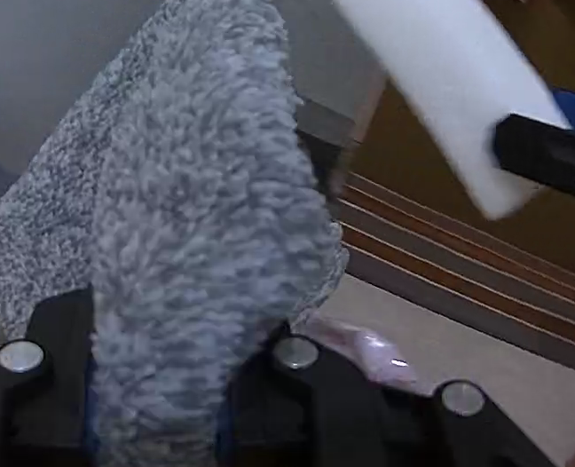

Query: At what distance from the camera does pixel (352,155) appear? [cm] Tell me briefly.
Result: In camera coordinates, pixel (352,155) has a depth of 109.2 cm.
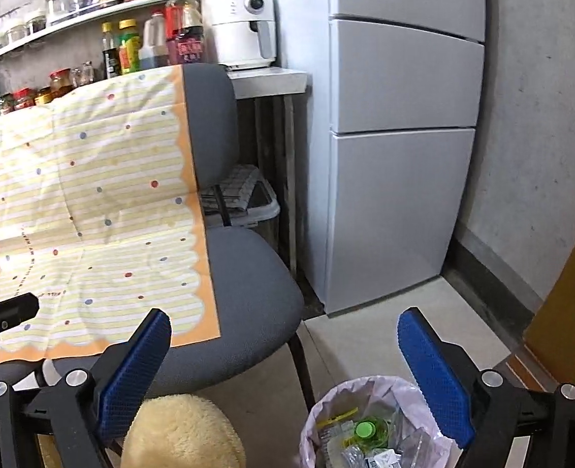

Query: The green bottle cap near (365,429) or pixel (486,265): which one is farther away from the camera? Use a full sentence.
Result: Of the green bottle cap near (365,429) and pixel (486,265), the one sitting further away is pixel (486,265).
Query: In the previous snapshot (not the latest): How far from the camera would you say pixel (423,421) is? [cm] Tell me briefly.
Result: The camera depth at pixel (423,421) is 8.1 cm.
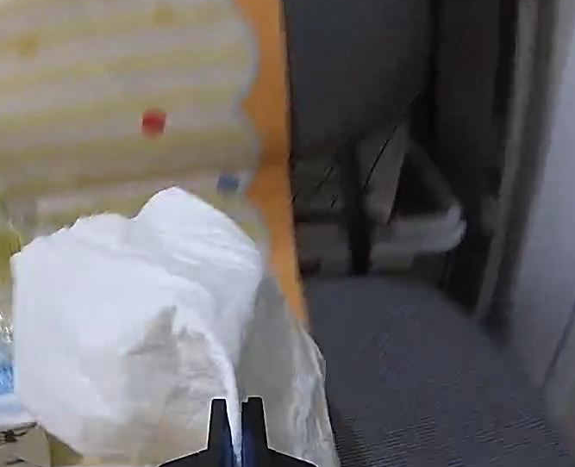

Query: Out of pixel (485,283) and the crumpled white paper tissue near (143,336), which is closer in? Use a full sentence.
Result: The nearer to the camera, of pixel (485,283) and the crumpled white paper tissue near (143,336), is the crumpled white paper tissue near (143,336).
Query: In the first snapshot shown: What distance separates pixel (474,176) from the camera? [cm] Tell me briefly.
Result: Pixel (474,176) is at a depth of 18.6 cm.
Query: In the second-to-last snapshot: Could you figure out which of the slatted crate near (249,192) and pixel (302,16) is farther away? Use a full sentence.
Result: Of the slatted crate near (249,192) and pixel (302,16), the more remote from the camera is the slatted crate near (249,192).
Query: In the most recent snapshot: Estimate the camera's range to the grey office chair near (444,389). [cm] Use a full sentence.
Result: The distance between the camera and the grey office chair near (444,389) comes out to 26.9 cm.
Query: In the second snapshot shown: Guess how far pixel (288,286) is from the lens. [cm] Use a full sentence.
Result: The distance between the camera and pixel (288,286) comes out to 49.3 cm.
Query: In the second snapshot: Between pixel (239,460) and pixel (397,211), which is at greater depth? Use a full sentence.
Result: Ranking pixel (239,460) and pixel (397,211) by depth, the farther comes out as pixel (397,211).
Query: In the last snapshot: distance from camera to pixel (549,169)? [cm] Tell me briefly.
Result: In camera coordinates, pixel (549,169) has a depth of 56.4 cm.
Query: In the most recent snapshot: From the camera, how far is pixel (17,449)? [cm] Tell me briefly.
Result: The camera is separated from pixel (17,449) by 22.0 cm.
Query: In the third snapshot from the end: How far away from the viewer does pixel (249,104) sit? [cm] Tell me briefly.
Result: Pixel (249,104) lies at roughly 9.1 cm from the camera.
